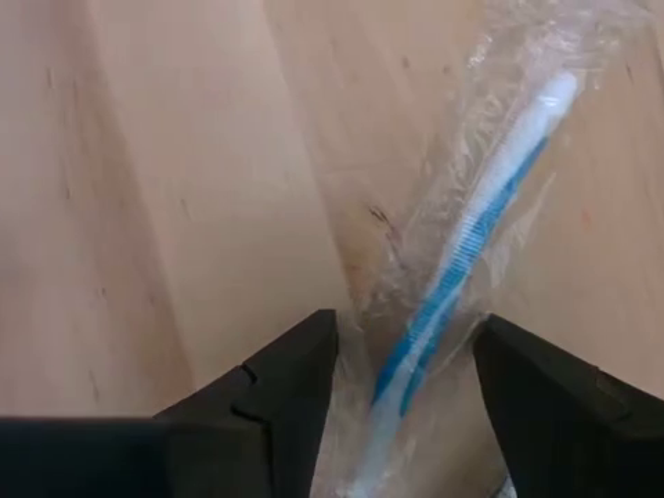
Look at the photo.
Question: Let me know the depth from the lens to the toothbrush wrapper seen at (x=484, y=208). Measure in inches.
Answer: 3.9

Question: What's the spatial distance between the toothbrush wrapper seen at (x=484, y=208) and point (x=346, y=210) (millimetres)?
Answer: 32

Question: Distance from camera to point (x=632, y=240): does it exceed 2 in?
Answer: yes

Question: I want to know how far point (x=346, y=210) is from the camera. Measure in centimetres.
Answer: 10.3

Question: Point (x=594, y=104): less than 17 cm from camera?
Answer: yes

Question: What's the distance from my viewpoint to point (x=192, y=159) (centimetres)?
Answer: 10.4

